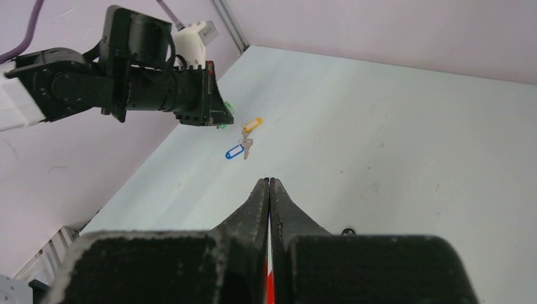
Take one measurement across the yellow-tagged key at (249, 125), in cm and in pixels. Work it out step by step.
Actual size ≈ 5.0 cm
Opposite edges: (243, 130), (261, 118)
Apparent size = √((261 − 243)² + (130 − 118)²) = 22 px
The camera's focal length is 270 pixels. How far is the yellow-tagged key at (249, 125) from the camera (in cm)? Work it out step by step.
Depth = focal length × actual size ÷ apparent size = 270 × 5.0 ÷ 22 = 61.4 cm
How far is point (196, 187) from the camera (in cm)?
59.4
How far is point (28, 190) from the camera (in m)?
0.618
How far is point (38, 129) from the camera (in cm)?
59.2
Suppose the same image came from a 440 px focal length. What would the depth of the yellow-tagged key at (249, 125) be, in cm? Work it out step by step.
Depth = focal length × actual size ÷ apparent size = 440 × 5.0 ÷ 22 = 100.0 cm
